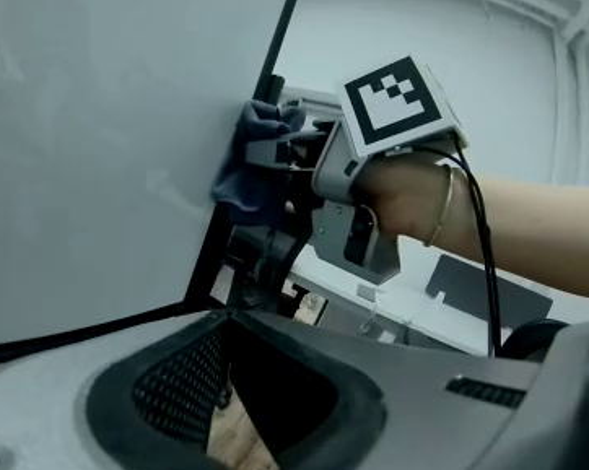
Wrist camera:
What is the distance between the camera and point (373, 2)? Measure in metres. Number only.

1.435

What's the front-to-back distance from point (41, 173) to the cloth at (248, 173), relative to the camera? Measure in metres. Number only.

0.139

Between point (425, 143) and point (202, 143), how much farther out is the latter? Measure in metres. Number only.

0.055

